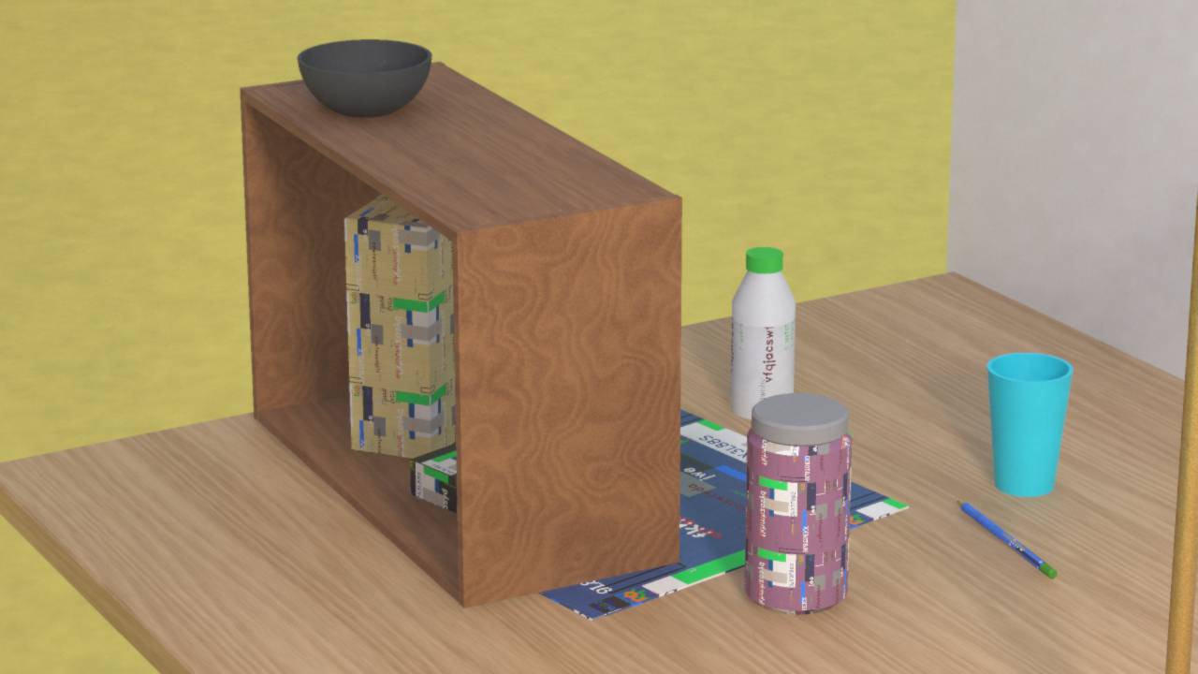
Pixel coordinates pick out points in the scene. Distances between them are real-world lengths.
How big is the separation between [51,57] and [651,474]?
4174 millimetres

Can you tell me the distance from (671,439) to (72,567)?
453 mm

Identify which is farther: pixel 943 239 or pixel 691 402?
pixel 943 239

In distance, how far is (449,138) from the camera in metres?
2.321

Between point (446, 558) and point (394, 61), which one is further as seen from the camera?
point (394, 61)

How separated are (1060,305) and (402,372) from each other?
2.160 ft

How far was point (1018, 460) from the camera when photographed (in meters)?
2.382

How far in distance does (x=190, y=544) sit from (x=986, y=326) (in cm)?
79.7

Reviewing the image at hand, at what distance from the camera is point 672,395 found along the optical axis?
7.311 ft

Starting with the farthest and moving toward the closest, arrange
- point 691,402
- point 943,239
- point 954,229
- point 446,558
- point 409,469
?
point 943,239 > point 954,229 > point 691,402 > point 409,469 > point 446,558

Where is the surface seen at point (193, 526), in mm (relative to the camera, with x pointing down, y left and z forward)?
(142, 304, 2344)

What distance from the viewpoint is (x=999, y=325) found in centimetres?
275.8

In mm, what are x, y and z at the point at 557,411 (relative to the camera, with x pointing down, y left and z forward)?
(52, 29, 2188)

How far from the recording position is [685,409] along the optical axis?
2.568m

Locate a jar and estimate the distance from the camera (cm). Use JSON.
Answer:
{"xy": [797, 504], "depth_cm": 216.1}

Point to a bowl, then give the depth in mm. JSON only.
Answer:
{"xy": [365, 75], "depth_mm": 2332}

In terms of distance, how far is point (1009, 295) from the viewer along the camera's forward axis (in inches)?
111.24

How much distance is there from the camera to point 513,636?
216.5cm

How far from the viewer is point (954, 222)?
9.452 ft
